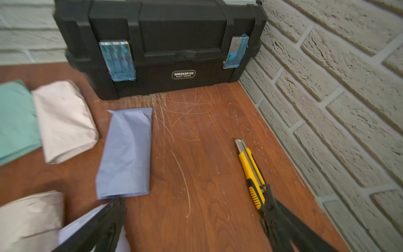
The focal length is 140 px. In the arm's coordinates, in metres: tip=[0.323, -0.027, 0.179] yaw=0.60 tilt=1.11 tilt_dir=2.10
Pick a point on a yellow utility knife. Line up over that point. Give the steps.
Yellow utility knife: pixel (251, 172)
Spot straight below the gripper: (182, 223)
Error right in the image: about 0.131 m
Error up in the image: about 0.081 m
Image right, in the arm's axes = (cos(yaw), sin(yaw)) = (cos(0.60), sin(0.60)) = (0.825, 0.565)
Image up, in the arm's axes = (-sin(yaw), cos(yaw)) = (-0.565, 0.825)
Move = error right * image right + error up * image up = 0.131 * (0.825, 0.565) + 0.081 * (-0.565, 0.825) = (0.062, 0.141) m
New position = tip + move = (0.323, -0.027) + (0.062, 0.141) = (0.385, 0.114) m
Distance to move = sqrt(0.062^2 + 0.141^2) = 0.154 m
Lined up before the move (within 0.02 m)? 0.154 >= 0.02, so no
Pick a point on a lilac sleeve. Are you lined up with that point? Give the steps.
Lilac sleeve: pixel (127, 154)
Spot straight below the gripper: (182, 223)
Error right in the image: about -0.104 m
Error up in the image: about 0.091 m
Image right, in the arm's axes = (cos(yaw), sin(yaw)) = (cos(0.60), sin(0.60)) = (0.825, 0.565)
Image up, in the arm's axes = (-sin(yaw), cos(yaw)) = (-0.565, 0.825)
Move = error right * image right + error up * image up = -0.104 * (0.825, 0.565) + 0.091 * (-0.565, 0.825) = (-0.137, 0.016) m
New position = tip + move = (0.323, -0.027) + (-0.137, 0.016) = (0.186, -0.011) m
Distance to move = sqrt((-0.137)^2 + 0.016^2) = 0.138 m
Lined up (within 0.02 m)? 0.138 >= 0.02, so no
